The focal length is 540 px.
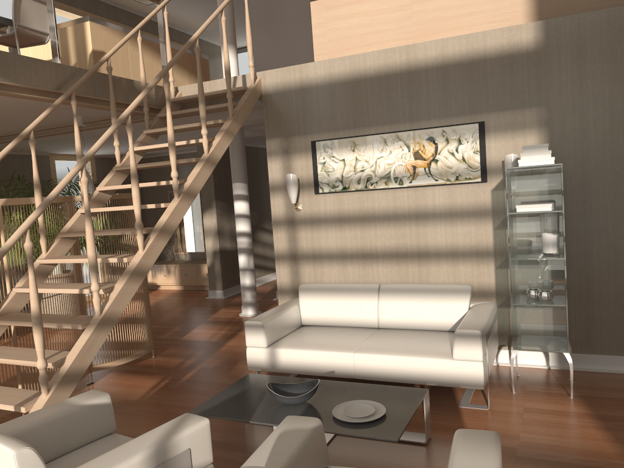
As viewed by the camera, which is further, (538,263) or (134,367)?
(134,367)

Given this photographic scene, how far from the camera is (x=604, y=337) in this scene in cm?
414

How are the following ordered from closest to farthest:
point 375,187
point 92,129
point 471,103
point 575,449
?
point 575,449, point 471,103, point 375,187, point 92,129

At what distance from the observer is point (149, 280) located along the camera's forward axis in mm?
9529

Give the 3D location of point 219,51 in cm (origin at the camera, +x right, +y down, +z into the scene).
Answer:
(-217, -425, 1259)

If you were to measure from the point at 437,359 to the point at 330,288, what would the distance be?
126 centimetres

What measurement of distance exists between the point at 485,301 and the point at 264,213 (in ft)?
18.5

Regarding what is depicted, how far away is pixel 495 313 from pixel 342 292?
1.21 metres

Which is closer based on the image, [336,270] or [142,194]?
[336,270]

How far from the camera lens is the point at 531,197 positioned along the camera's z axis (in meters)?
4.00

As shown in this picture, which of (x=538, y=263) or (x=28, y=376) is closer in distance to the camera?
(x=538, y=263)

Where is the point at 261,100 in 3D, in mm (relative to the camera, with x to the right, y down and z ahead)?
(-480, -1276, 5155)

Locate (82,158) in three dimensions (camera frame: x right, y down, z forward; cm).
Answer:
(-136, -45, 321)

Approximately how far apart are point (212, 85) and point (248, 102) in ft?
2.17

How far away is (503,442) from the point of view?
10.3 feet

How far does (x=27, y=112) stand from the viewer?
5148 mm

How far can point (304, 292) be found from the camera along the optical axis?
4.66 m

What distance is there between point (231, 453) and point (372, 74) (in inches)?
127

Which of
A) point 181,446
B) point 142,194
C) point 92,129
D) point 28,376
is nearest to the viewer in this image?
point 181,446

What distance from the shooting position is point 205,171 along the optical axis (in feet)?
14.0

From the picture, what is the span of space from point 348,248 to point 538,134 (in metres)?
1.85

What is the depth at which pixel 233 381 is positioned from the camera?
14.9 ft

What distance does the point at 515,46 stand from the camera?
4.20 metres
